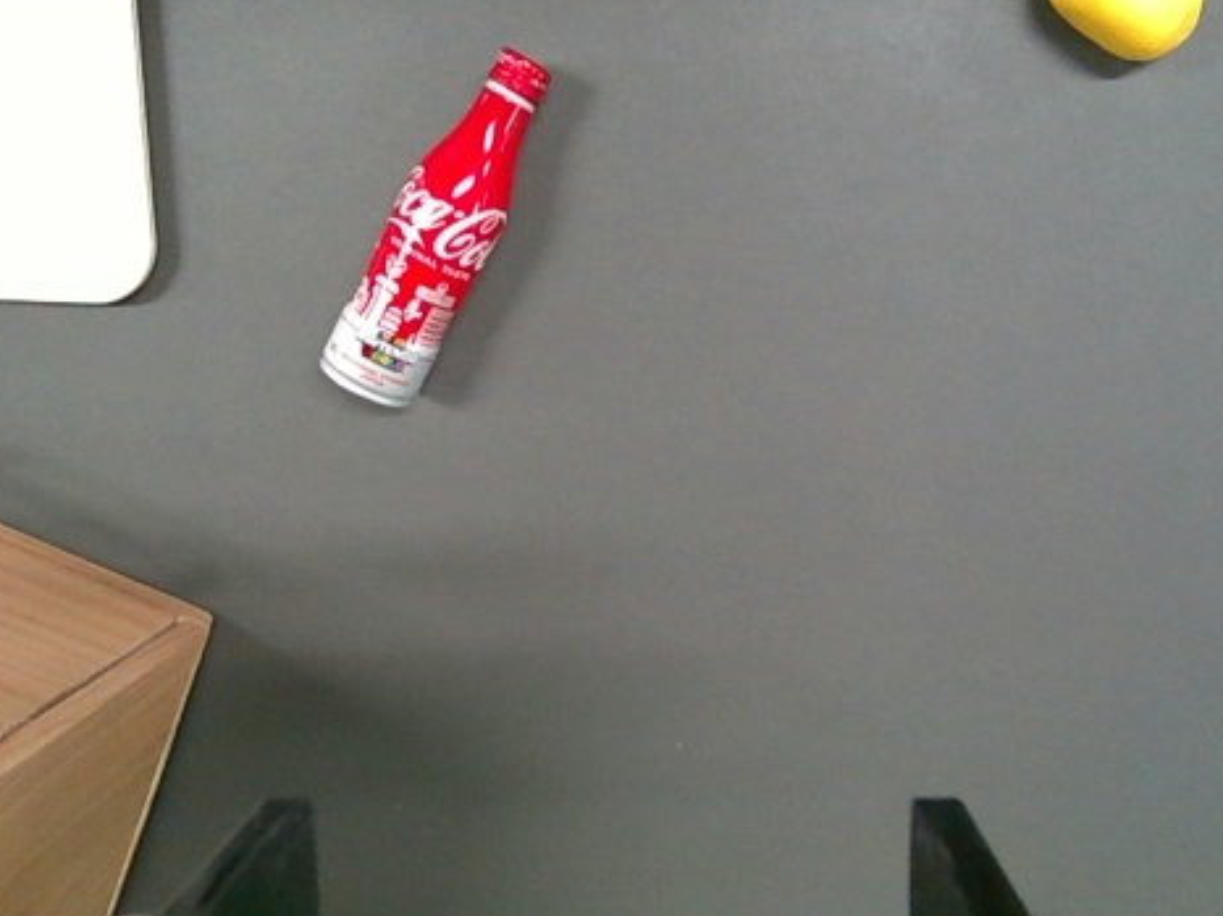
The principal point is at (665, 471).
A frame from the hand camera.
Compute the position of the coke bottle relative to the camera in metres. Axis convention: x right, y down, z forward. (-0.113, -0.112, 0.494)
